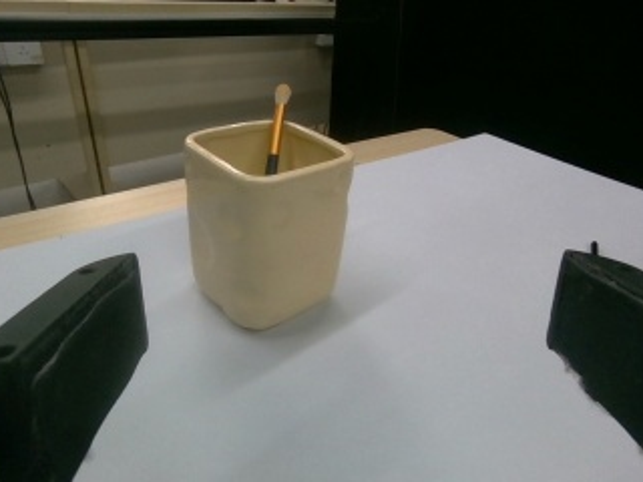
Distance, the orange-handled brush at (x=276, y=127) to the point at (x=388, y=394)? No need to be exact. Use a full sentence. The 3D distance between the orange-handled brush at (x=276, y=127) and the point at (x=388, y=394) comes to 18 cm.
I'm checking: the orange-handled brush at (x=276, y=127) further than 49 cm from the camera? no
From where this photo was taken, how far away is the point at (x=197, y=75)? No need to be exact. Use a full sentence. Along the camera's viewing axis, the point at (x=197, y=75) is 148 cm out.
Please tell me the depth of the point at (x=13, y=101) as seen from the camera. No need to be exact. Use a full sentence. In this image, the depth of the point at (x=13, y=101) is roughly 114 cm.
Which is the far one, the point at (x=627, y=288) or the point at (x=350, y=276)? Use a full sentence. Measured from the camera, the farther of the point at (x=627, y=288) and the point at (x=350, y=276) is the point at (x=350, y=276).
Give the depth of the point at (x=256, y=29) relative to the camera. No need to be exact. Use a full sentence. From the viewpoint of this photo, the point at (x=256, y=29) is 112 cm away.
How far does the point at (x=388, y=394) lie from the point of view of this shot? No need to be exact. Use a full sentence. In this image, the depth of the point at (x=388, y=394) is roughly 25 cm.
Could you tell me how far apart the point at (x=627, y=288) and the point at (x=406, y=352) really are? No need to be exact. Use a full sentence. Going straight from the point at (x=627, y=288) to the point at (x=406, y=352) covers 22 cm.
